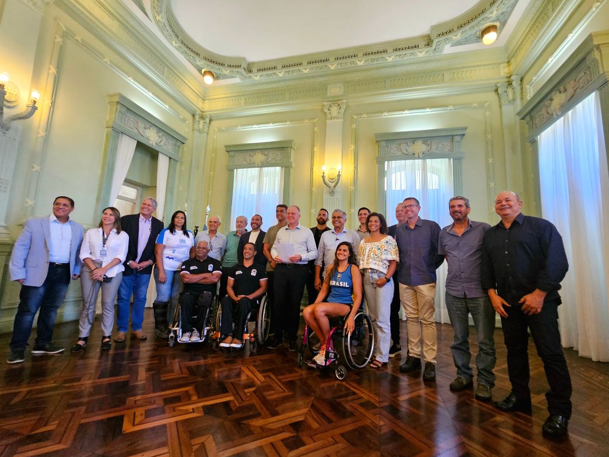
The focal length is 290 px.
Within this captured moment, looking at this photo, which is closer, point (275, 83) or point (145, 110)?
point (145, 110)

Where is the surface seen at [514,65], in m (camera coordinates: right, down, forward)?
(3.48, -2.70, 4.81)

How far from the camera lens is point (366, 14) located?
4457 millimetres

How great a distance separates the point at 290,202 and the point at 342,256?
129 inches

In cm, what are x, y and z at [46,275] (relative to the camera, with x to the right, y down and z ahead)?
(-219, 40, 250)

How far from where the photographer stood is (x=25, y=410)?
1.62 meters

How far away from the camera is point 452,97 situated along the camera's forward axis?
5206mm

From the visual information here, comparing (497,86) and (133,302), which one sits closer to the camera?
(133,302)

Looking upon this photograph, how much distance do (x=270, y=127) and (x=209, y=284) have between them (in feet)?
13.3

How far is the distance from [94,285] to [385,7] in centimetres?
519

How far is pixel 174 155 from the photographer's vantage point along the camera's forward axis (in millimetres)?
5767

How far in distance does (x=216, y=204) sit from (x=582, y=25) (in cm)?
606

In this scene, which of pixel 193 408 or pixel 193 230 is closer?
pixel 193 408

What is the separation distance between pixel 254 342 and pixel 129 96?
447 centimetres

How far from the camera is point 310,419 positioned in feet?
5.39

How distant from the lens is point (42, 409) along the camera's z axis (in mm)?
1635

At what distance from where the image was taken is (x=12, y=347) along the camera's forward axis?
2.33 m

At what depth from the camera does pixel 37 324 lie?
248 centimetres

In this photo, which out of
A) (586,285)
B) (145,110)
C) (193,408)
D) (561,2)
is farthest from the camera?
(145,110)

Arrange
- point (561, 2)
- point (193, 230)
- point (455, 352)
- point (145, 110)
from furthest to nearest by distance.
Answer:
point (193, 230)
point (145, 110)
point (561, 2)
point (455, 352)

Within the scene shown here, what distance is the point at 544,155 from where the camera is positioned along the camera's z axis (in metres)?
3.89

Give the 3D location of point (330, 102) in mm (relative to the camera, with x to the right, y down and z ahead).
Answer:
(513, -2450, 5670)

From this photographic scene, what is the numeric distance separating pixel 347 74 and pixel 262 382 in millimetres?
5486
